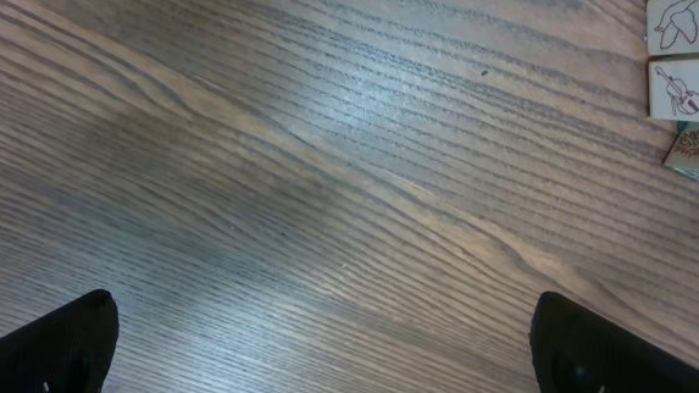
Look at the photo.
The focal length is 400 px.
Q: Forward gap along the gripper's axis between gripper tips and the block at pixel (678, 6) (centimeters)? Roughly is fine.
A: about 13 cm
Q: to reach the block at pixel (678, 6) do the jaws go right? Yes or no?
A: yes
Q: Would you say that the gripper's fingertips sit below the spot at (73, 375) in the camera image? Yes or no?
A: no
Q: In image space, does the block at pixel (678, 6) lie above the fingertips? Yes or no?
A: yes
